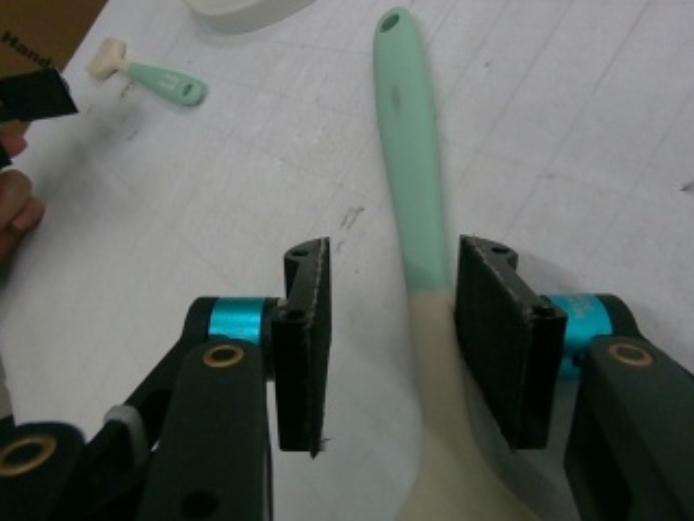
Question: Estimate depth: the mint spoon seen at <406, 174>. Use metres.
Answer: 0.134 m

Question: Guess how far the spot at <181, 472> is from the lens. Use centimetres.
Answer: 4.9 cm

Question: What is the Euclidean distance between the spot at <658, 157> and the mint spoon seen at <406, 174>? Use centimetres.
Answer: 6.0 cm

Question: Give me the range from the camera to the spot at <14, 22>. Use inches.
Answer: 56.3 in

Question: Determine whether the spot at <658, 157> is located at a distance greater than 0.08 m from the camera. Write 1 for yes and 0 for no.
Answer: 1

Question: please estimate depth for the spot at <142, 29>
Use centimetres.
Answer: 33.3 cm

